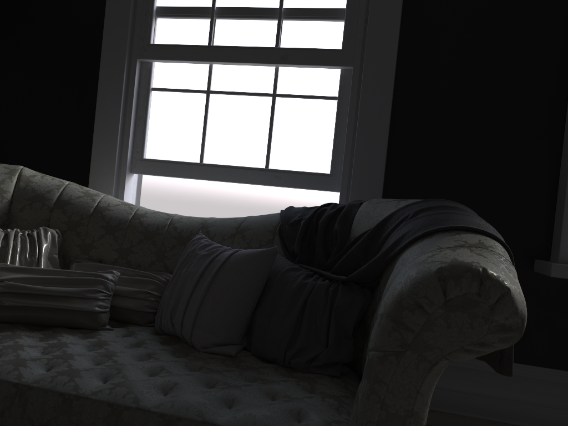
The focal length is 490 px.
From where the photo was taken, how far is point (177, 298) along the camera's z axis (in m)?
2.04

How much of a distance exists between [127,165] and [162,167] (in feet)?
0.73

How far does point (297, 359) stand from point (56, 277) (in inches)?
42.7

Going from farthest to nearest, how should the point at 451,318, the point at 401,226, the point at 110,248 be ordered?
the point at 110,248
the point at 401,226
the point at 451,318

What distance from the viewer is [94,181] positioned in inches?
123

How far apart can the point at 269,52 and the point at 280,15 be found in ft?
0.75

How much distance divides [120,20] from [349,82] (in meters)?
1.51

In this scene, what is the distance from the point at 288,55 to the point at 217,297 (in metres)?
1.63

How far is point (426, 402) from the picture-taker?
123 cm

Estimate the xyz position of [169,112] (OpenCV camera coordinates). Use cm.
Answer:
(-73, -70, 315)

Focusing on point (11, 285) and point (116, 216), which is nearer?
point (11, 285)

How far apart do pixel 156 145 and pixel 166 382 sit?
1947mm

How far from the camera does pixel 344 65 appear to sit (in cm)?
283

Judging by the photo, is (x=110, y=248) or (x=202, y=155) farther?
(x=202, y=155)

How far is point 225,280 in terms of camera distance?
1964 millimetres

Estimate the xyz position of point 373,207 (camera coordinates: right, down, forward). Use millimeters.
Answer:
(383, -67, 2103)

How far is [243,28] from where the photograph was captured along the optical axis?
9.81ft

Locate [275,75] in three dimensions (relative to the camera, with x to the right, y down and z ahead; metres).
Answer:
(-0.05, -0.90, 2.99)

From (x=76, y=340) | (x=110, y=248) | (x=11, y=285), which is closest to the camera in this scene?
(x=76, y=340)

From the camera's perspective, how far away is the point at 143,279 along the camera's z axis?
7.47ft

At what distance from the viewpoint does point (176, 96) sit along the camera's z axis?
3138 mm

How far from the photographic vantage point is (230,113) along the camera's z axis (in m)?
3.06

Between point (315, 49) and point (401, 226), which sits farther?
point (315, 49)
